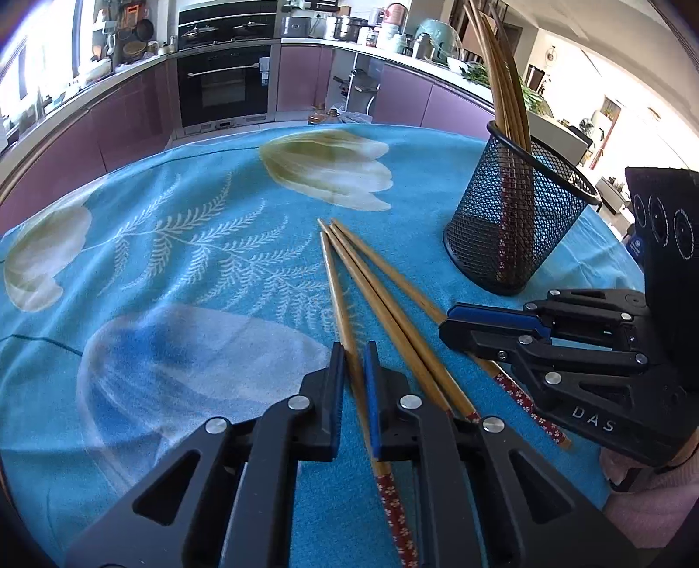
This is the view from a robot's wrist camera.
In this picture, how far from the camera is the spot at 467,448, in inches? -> 2.5 in
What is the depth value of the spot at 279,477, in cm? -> 4.9 cm
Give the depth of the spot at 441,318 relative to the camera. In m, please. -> 0.147 m
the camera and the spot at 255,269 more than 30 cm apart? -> no
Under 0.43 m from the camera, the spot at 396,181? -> yes
